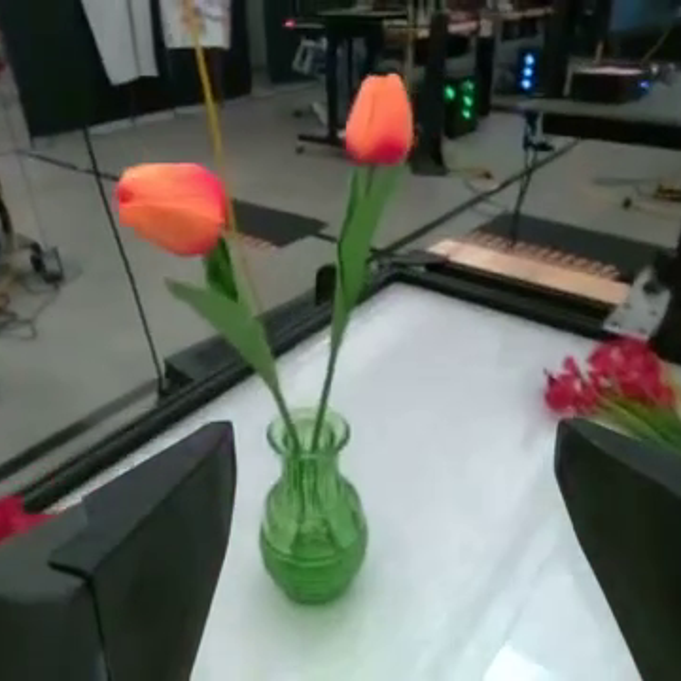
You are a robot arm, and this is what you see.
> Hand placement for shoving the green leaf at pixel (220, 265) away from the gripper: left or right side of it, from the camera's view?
Right
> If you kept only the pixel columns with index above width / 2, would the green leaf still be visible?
No
